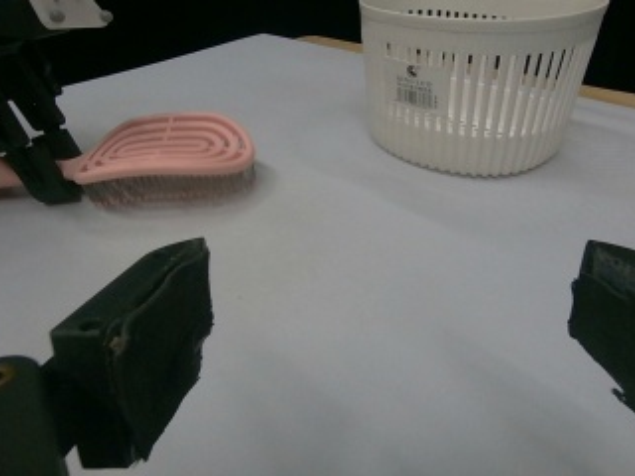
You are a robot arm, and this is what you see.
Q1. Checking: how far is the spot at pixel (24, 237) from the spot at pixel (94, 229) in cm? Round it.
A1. 4 cm

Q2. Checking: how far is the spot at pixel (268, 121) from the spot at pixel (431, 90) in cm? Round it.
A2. 18 cm

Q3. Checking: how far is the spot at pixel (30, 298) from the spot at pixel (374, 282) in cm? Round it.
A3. 18 cm

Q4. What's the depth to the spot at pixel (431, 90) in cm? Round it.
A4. 26 cm

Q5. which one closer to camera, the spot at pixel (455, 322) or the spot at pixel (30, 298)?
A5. the spot at pixel (455, 322)

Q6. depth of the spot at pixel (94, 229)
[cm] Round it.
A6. 28 cm

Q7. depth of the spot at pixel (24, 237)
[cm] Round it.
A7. 28 cm

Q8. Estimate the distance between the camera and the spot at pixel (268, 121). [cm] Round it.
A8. 40 cm

